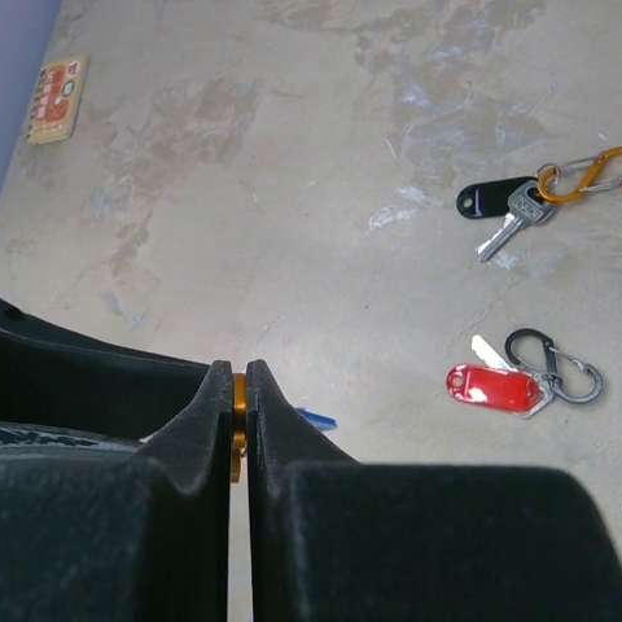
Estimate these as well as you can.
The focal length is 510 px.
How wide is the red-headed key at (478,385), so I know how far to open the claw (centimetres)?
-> 2.1 centimetres
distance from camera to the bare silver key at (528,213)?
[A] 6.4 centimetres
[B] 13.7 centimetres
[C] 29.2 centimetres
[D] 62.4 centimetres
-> [C]
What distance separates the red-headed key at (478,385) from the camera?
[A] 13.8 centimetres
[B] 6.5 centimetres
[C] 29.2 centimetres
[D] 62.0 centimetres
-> [C]
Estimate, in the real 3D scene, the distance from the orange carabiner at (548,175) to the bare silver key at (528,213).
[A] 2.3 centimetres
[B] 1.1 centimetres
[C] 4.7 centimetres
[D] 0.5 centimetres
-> [A]
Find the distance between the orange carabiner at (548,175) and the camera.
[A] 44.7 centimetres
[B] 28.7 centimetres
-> [B]
